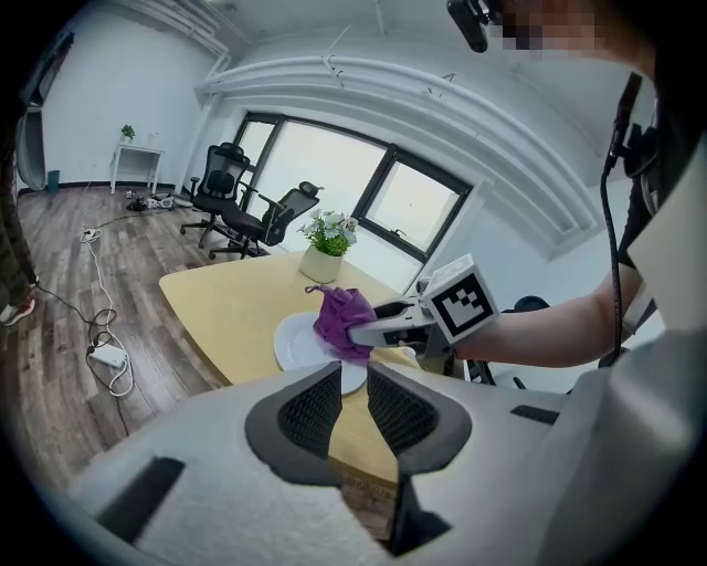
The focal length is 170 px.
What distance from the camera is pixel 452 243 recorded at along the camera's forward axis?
133.6 cm

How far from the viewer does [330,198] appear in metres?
1.839

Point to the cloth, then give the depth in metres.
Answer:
(341, 314), 0.238 metres

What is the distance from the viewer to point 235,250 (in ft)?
4.749

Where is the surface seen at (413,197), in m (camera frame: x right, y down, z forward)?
(0.638, -0.892, 1.610)

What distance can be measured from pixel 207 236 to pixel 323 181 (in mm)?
1547

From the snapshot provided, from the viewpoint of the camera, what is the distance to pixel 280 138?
1.846 meters

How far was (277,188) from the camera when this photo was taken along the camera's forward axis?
2.019 meters

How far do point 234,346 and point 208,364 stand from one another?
1.64 inches

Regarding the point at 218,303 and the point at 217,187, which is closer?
the point at 218,303

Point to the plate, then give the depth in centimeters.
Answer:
(302, 339), 24.0 centimeters

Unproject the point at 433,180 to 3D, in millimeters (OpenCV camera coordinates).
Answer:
(838, -1054, 1501)

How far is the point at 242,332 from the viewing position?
208 millimetres

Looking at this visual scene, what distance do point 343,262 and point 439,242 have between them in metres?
1.339

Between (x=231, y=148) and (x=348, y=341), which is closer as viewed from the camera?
(x=348, y=341)

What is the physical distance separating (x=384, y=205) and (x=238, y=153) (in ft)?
5.963

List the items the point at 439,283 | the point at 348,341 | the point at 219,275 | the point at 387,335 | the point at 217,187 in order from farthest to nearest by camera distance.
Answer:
the point at 217,187, the point at 219,275, the point at 348,341, the point at 387,335, the point at 439,283

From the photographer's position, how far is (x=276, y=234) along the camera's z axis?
62.63 inches

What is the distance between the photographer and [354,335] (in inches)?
8.90
